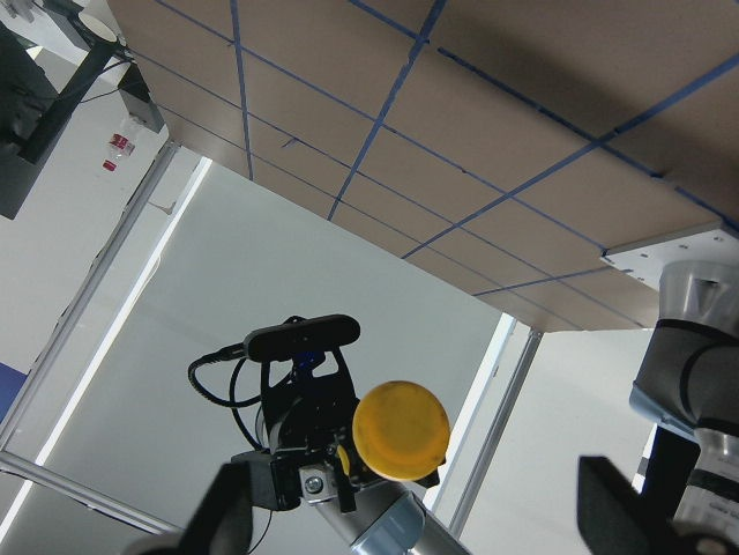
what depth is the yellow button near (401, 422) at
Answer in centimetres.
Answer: I'd estimate 21 centimetres.
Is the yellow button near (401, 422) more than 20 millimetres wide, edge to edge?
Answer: yes
